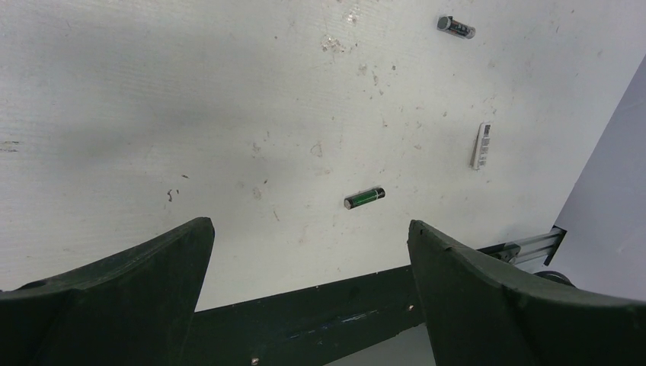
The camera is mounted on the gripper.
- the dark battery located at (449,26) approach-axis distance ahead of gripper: 0.203 m.
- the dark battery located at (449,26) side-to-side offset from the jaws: 0.113 m right.
